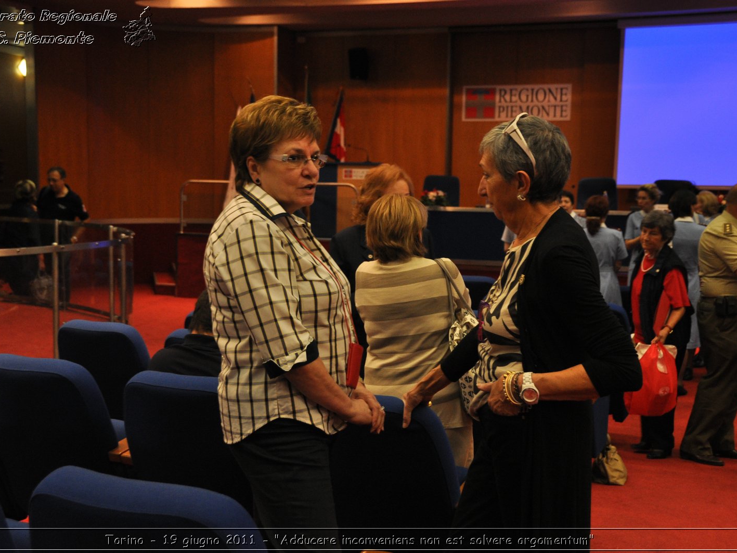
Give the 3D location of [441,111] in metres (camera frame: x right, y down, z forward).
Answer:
(1.09, -2.47, 10.94)

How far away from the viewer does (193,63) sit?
1096 centimetres

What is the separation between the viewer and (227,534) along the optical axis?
40.4 inches

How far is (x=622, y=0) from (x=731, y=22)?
1661 millimetres

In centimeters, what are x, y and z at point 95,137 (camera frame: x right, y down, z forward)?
(-403, -206, 1064)

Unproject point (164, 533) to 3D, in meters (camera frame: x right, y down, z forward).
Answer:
(-0.30, 0.37, 1.05)

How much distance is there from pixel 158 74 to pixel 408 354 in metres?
9.61

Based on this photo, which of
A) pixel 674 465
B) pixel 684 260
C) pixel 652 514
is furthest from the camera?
pixel 684 260

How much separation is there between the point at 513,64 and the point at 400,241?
878 cm

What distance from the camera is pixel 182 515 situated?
40.7 inches

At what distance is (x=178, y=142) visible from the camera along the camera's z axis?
11126mm

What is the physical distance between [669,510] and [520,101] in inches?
319

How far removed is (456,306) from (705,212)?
4328 millimetres

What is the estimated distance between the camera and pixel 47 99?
9.99m

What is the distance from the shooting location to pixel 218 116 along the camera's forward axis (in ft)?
36.2

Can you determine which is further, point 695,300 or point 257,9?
point 257,9

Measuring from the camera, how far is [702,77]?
9746mm

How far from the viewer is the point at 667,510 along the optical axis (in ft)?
11.2

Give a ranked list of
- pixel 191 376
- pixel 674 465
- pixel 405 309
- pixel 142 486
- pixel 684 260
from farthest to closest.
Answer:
pixel 684 260 > pixel 674 465 > pixel 405 309 > pixel 191 376 > pixel 142 486

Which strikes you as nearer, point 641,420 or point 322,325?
point 322,325

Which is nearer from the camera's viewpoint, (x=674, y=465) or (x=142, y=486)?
(x=142, y=486)

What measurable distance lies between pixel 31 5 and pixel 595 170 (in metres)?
7.90

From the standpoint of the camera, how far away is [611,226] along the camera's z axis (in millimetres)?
7702
